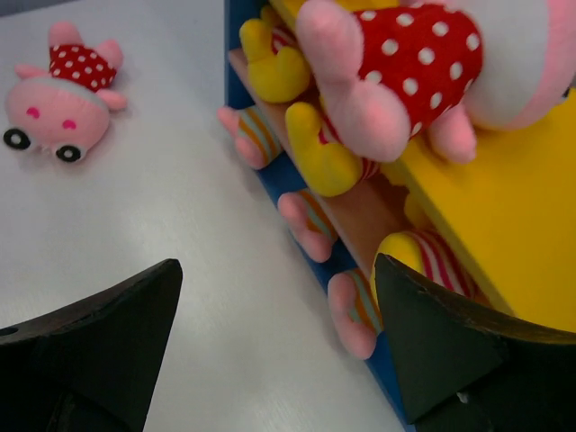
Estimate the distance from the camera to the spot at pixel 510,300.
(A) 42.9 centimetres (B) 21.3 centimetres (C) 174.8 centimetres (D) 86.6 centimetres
(B) 21.3 centimetres
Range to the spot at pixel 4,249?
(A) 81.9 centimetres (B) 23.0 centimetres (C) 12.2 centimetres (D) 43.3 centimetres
(D) 43.3 centimetres
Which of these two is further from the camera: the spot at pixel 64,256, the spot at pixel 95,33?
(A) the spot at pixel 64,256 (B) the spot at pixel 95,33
(B) the spot at pixel 95,33
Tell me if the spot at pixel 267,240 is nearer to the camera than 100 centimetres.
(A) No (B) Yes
(B) Yes
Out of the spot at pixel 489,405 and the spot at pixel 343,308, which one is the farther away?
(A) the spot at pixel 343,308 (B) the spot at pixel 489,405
(A) the spot at pixel 343,308
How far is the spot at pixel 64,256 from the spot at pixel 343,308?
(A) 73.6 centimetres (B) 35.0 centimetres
(B) 35.0 centimetres
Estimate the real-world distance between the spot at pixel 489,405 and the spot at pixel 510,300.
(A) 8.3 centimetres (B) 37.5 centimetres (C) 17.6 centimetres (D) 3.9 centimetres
(C) 17.6 centimetres
